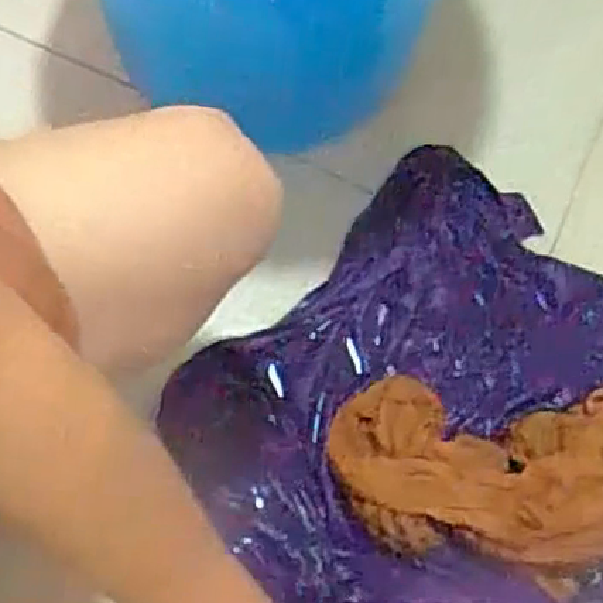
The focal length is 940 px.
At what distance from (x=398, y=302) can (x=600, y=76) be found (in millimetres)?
285

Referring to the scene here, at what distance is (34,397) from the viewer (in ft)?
1.08

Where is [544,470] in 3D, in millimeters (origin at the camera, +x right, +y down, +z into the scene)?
(169, 118, 655)

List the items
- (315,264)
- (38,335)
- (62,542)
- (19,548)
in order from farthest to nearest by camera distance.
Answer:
(315,264) → (19,548) → (62,542) → (38,335)

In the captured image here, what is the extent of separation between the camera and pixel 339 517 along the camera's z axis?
67.3 centimetres

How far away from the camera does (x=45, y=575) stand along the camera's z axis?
0.65 m

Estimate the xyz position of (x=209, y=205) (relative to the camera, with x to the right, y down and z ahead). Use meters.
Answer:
(-0.046, -0.048, 0.471)

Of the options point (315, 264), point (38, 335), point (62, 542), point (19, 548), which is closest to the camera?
point (38, 335)

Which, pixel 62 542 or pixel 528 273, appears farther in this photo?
pixel 528 273

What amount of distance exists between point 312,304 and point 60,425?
399 millimetres

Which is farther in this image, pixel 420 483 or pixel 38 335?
pixel 420 483

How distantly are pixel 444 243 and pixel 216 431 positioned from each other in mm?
235

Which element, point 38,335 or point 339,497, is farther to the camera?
point 339,497

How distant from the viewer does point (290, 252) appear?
2.369 feet

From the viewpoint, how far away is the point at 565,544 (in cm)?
65.0

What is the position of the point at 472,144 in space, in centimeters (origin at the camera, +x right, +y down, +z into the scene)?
(14.1, -12.9, 77.3)

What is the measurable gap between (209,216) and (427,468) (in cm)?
27.9

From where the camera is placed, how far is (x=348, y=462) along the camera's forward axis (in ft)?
2.16

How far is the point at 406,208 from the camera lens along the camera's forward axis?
0.75 m

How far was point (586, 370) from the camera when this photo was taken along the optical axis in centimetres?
70.7

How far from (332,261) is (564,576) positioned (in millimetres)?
286

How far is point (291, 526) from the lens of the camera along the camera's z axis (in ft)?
2.23

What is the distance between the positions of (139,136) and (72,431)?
0.18 metres
